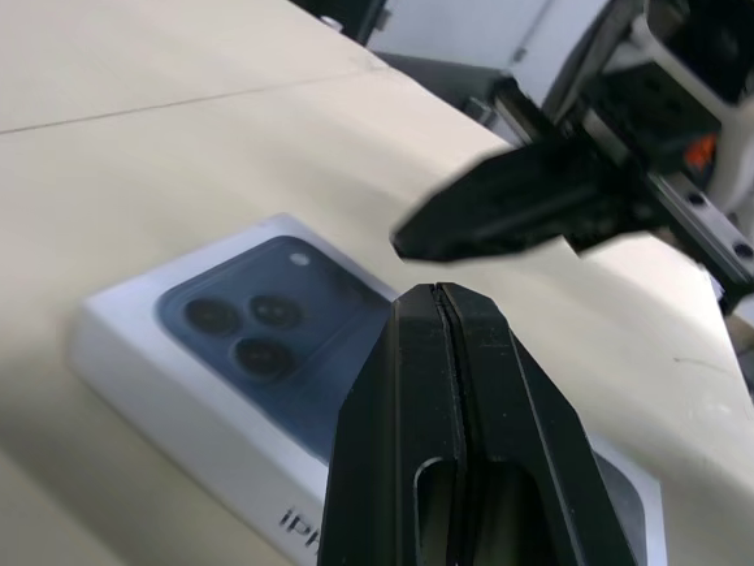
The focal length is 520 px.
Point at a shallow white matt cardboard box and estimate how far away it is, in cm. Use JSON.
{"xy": [230, 350], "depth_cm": 13.6}
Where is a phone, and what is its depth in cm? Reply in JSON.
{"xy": [282, 322], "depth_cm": 15.4}
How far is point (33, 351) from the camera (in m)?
0.146
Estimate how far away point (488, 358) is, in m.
0.070
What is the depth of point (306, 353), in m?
0.149
